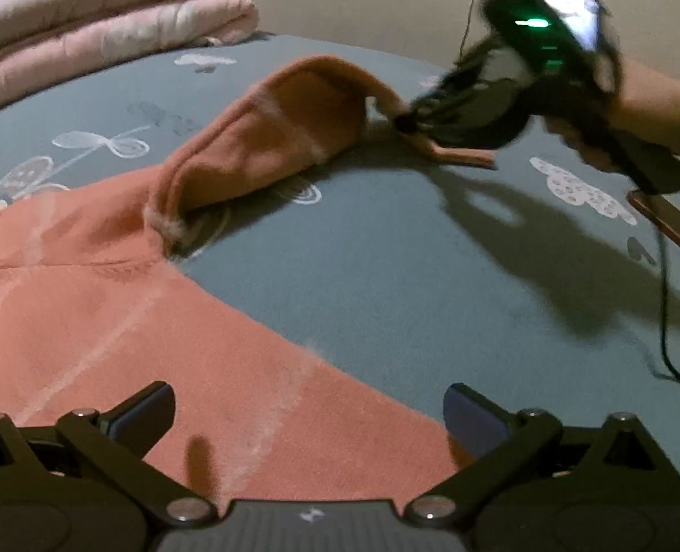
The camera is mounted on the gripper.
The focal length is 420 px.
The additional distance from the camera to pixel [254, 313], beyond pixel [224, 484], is 68 mm.
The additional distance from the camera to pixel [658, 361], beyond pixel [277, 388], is 42 mm.
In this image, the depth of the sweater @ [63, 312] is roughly 184 mm.
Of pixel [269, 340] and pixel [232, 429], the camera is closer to pixel [232, 429].
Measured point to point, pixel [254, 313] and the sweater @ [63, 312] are 103 mm apart.
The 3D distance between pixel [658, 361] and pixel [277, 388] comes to 240 mm.
